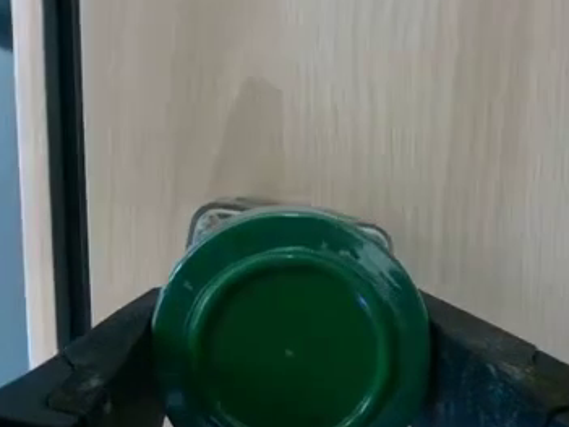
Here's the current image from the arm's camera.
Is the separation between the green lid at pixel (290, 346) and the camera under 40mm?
no
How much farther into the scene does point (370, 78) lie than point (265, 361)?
Just about 97mm.
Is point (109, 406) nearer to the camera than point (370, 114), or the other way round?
Point (109, 406) is the nearer one.
